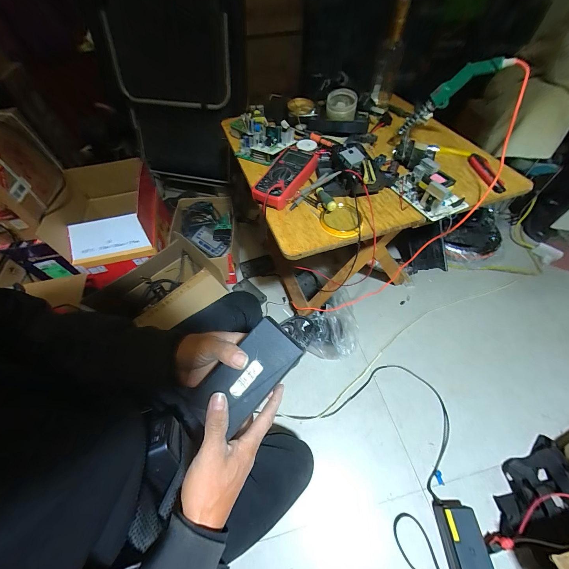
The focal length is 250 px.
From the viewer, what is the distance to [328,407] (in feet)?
2.767

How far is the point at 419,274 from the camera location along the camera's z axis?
1.127 meters

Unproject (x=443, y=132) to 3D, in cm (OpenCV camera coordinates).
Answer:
(48.2, -46.3, 77.5)

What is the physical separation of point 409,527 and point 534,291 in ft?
3.334

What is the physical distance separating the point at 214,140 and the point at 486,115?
3.737 ft

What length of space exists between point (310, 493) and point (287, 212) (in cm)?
78.6

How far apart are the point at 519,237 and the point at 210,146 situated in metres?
1.500

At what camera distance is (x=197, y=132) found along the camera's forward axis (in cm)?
104.3

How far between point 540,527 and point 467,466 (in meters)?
0.179

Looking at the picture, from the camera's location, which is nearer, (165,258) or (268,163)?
(268,163)

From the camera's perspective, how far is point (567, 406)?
0.825m

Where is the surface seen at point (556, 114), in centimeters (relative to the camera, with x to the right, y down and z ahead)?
(86.9, -54.5, 82.3)

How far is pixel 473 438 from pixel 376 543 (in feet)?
1.369

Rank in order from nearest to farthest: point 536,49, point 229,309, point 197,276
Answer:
point 229,309 < point 197,276 < point 536,49

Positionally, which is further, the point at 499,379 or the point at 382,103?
the point at 499,379

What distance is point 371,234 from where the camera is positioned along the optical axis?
541 millimetres

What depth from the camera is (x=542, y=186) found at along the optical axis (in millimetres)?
1110

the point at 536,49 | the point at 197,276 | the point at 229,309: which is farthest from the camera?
the point at 536,49

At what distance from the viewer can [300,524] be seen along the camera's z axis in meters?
0.681

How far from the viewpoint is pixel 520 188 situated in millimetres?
602

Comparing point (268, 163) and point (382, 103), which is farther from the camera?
point (382, 103)

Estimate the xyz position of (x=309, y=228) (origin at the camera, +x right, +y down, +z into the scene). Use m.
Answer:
(0.053, -0.123, 0.555)

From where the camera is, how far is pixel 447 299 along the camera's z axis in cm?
103.8
